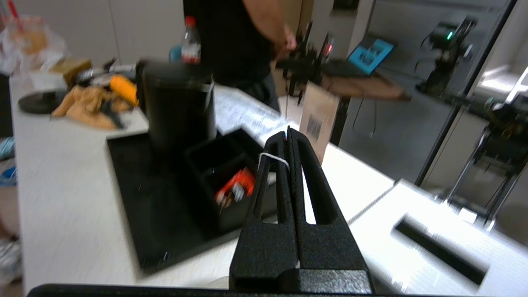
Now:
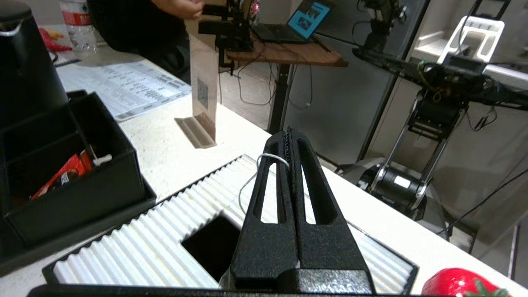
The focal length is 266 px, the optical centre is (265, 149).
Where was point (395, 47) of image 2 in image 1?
[458, 83]
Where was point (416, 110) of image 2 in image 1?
[483, 145]
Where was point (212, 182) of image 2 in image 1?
[388, 197]
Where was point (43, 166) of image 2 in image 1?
[218, 178]
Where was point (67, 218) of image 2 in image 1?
[243, 217]
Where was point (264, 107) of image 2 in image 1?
hidden
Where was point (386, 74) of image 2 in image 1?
[446, 108]
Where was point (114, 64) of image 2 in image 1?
[220, 95]
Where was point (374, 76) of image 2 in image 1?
[435, 110]
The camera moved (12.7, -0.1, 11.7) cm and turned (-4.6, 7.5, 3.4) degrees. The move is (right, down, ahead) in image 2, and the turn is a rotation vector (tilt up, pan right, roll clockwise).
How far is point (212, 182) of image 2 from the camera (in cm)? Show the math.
In image 1: (388, 197)
Lens distortion: small
With the camera's turn undone = (388, 197) rotated by (4.6, -7.5, -3.4) degrees = (349, 167)
Shift in x = 349 - 212 = 137 px
Pixels from centre = 349 - 265 = 84 px
Depth = (focal length × move right - pixels from centre × move ahead) / shift = (266 × 12.7 - 84 × 11.7) / 137 = (3378.2 - 982.8) / 137 = 2395.4 / 137 = 17.5 cm
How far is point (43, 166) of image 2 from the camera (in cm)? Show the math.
In image 1: (218, 178)
Lens distortion: small
With the camera's turn undone = (218, 178) rotated by (4.6, -7.5, -3.4) degrees = (183, 161)
Shift in x = 183 - 43 = 140 px
Pixels from centre = 183 - 265 = -82 px
Depth = (focal length × move right - pixels from centre × move ahead) / shift = (266 × 12.7 - (-82) × 11.7) / 140 = (3378.2 - (-959.4)) / 140 = 4337.6 / 140 = 31.0 cm
